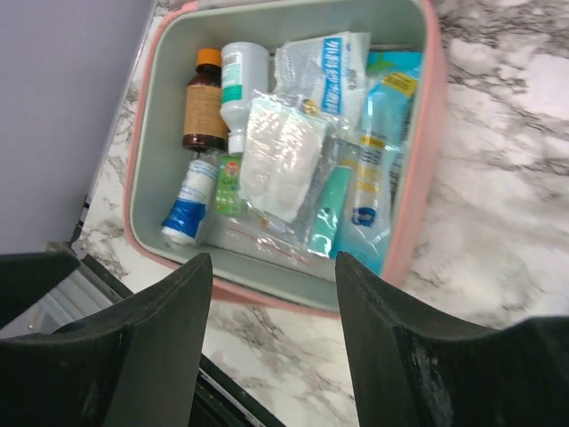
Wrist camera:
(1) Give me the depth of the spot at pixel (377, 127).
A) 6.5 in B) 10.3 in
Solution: B)
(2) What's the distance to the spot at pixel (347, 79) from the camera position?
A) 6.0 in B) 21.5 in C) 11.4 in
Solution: C)
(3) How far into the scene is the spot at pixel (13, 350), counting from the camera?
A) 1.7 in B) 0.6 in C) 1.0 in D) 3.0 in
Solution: A)
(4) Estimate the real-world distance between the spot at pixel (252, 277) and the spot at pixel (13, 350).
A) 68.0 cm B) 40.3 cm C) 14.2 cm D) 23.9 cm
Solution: D)
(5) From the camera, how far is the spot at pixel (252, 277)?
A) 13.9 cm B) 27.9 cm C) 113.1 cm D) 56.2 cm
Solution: B)
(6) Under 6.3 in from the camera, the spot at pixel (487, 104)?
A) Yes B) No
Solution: B)
